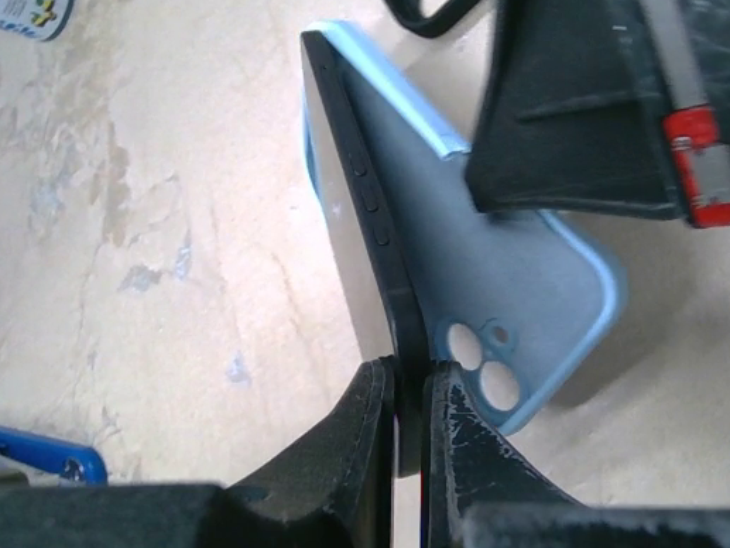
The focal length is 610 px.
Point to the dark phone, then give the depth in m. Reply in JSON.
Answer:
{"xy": [367, 204], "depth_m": 0.156}

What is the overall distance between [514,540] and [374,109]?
0.567 feet

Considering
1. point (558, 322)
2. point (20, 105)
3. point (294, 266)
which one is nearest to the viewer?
point (558, 322)

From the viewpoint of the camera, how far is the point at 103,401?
38.8 centimetres

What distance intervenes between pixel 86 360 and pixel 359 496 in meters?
0.367

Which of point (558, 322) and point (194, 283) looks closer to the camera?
point (558, 322)

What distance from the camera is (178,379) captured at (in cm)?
34.2

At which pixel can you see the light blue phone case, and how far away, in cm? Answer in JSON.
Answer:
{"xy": [520, 281], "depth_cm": 16.3}

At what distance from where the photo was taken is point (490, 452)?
0.086 metres

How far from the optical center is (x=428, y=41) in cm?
23.9

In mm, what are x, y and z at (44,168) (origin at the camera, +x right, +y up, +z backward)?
(-209, 70, -432)

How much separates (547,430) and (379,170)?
4.24 inches

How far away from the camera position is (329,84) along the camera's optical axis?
0.611ft

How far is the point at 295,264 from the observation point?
11.26 inches

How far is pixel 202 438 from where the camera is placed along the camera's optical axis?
0.329 m

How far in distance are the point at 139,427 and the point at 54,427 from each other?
0.097 m

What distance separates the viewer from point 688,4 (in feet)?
0.248

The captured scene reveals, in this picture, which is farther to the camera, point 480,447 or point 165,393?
point 165,393

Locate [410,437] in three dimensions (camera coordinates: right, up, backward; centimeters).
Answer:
(0.7, -2.6, -9.6)
